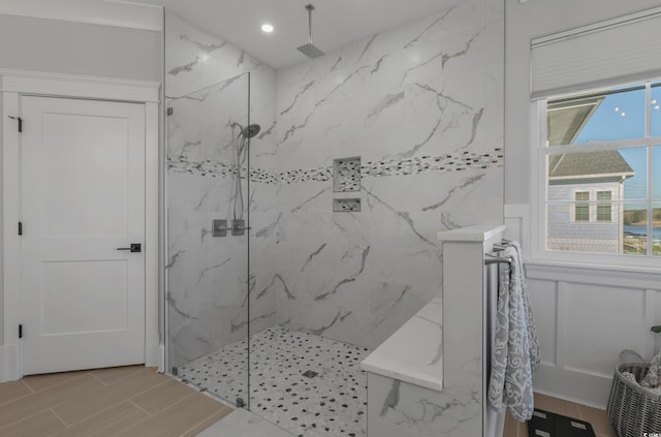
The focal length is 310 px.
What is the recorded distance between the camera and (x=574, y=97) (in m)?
2.04

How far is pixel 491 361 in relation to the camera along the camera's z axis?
135 centimetres

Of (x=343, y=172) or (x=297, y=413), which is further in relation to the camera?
(x=343, y=172)

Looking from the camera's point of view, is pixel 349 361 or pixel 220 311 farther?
pixel 349 361

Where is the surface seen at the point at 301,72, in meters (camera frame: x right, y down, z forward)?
(-0.30, -1.48, 3.14)

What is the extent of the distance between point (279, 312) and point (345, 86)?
7.78 ft

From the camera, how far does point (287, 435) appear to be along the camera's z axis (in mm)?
1662

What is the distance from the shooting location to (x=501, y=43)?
212cm

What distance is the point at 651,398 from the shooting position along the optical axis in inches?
57.5

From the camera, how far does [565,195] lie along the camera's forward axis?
2066 mm

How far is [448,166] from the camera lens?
2.34 meters

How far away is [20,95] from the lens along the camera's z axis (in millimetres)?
2193

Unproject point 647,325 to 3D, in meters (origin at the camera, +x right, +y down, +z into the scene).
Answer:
(1.81, 0.61, 1.76)

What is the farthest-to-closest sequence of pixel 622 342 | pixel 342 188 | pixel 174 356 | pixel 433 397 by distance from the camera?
1. pixel 342 188
2. pixel 174 356
3. pixel 622 342
4. pixel 433 397

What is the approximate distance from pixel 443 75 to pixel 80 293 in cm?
321

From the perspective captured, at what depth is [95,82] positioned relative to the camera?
2.31 m

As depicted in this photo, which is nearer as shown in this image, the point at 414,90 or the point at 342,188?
the point at 414,90

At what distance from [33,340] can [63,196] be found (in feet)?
3.47

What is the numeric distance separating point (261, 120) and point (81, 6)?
1.53 metres

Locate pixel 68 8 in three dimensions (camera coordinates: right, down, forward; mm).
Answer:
(-1883, -1507, 2221)

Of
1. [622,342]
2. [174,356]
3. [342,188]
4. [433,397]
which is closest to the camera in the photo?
[433,397]

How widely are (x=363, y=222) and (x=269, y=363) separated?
55.2 inches

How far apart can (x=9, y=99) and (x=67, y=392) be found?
2.05 meters
